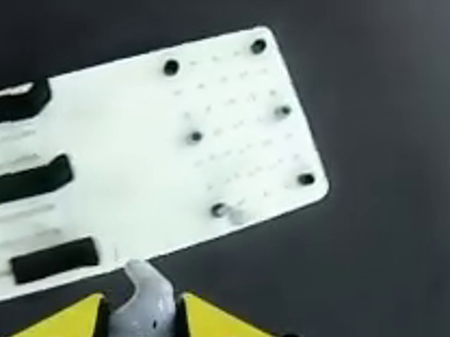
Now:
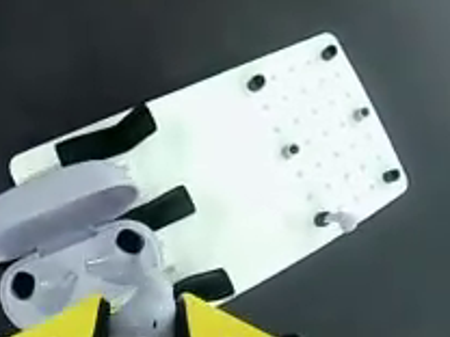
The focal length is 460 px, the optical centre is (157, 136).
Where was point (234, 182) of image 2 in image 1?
[127, 160]
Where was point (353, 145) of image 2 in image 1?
[268, 142]
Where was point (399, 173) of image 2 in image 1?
[316, 178]
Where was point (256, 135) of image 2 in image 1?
[162, 117]
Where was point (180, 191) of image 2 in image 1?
[63, 159]
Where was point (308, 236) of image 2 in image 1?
[200, 225]
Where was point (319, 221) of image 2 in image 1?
[215, 212]
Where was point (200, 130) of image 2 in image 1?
[102, 106]
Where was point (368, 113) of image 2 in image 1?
[292, 112]
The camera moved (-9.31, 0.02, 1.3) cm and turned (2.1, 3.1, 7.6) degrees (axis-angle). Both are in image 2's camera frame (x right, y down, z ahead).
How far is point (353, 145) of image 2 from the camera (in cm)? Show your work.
Same point in image 1: (268, 142)
Lens distortion: too large to triangulate
Estimated depth: about 36.3 cm
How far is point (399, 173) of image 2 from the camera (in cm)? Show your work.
Same point in image 1: (316, 178)
Lens distortion: too large to triangulate
Estimated depth: about 35.1 cm
